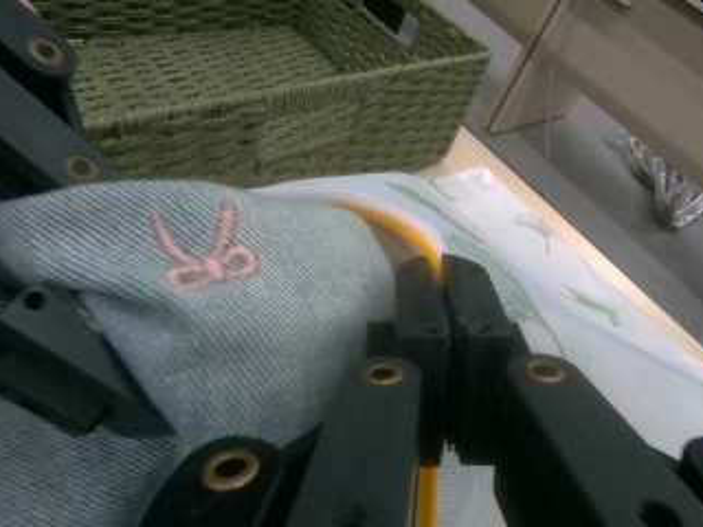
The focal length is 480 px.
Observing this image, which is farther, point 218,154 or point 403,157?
point 403,157

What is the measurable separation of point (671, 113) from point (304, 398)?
5.435ft

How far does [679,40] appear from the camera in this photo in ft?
4.127

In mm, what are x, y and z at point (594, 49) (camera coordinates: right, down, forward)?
(775, -684, 1454)

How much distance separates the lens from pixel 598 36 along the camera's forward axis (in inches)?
56.12

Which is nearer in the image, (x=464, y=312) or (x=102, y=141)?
(x=464, y=312)

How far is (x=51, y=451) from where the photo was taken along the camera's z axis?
0.313 feet

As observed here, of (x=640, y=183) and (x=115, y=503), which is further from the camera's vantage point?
(x=640, y=183)

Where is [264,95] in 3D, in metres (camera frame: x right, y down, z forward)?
(-0.049, -0.097, 0.281)

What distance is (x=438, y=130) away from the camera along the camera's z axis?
17.21 inches

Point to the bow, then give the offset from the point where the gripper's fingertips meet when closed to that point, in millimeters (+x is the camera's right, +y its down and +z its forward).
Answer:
(203, 260), offset (-45, -7, -21)

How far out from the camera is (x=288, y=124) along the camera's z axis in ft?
1.013

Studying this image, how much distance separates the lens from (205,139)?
10.88 inches

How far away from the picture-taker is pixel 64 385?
0.278ft

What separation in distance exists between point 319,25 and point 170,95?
20.4cm

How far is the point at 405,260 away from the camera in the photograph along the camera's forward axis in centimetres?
10.4

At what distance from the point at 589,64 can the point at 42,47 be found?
5.689 ft

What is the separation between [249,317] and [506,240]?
0.385 metres
